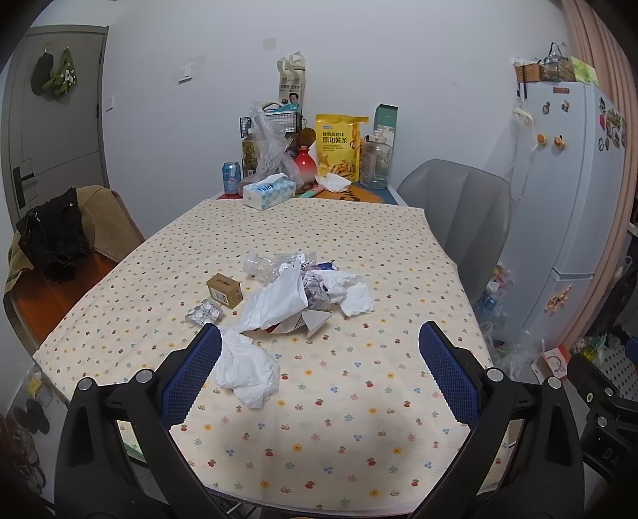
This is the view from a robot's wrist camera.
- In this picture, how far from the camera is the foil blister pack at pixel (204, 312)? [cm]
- 28 cm
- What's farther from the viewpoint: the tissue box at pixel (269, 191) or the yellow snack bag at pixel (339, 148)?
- The yellow snack bag
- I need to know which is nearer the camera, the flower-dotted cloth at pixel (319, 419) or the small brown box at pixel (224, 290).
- The flower-dotted cloth
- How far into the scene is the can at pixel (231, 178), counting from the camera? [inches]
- 31 in
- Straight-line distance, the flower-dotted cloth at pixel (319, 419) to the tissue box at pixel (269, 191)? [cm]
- 59 cm
